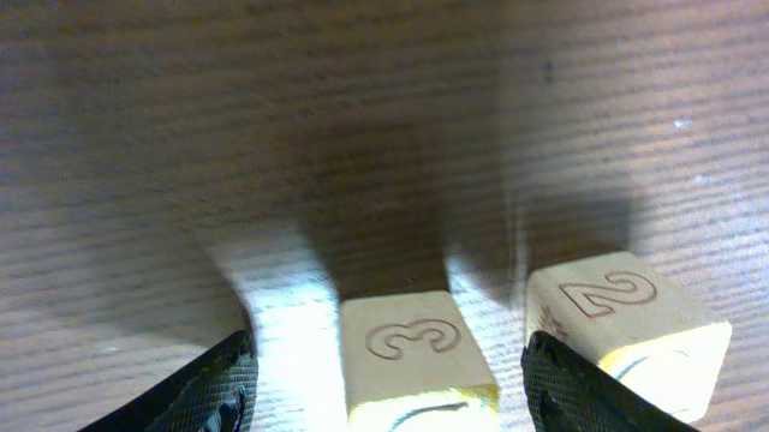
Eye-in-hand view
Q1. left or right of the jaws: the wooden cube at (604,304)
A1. Right, no doubt.

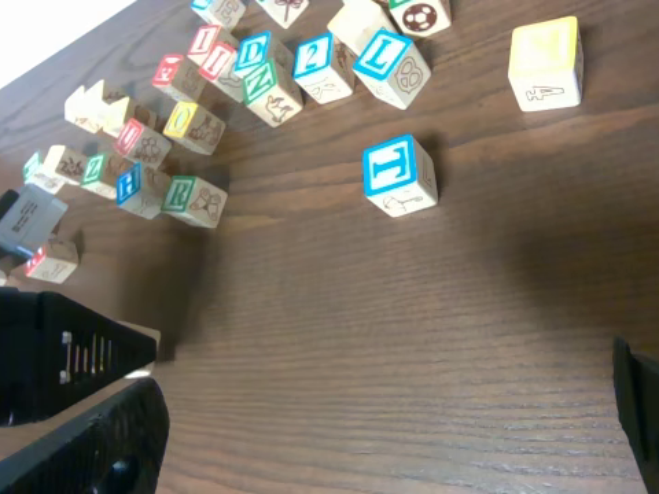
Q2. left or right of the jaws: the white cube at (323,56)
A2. Left, no doubt.

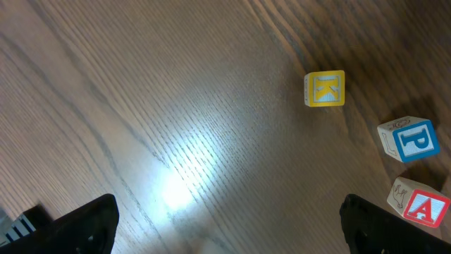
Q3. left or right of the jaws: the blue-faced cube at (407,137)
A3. Right, no doubt.

